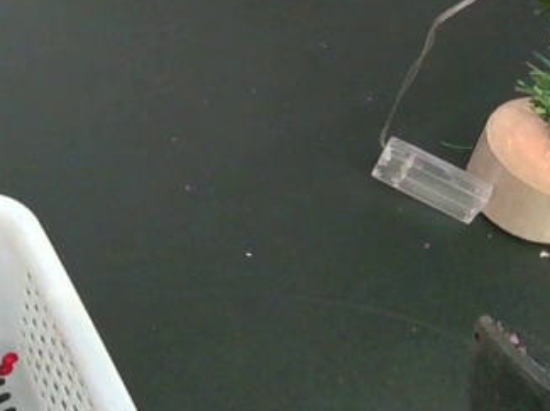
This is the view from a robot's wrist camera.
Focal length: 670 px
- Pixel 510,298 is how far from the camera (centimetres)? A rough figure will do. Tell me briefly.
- Looking through the camera, pixel 510,298 is about 46 cm away.
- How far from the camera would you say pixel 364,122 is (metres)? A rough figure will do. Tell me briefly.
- The z-distance from the camera to pixel 364,122 is 0.53 m.
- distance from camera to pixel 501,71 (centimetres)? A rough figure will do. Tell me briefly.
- Measured from the camera, pixel 501,71 is 58 cm away.
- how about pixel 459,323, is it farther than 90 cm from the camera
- No
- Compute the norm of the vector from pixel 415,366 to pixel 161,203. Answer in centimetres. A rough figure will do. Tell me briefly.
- The segment joining pixel 415,366 and pixel 161,203 has a length of 20 cm.
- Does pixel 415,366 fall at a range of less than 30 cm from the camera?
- No
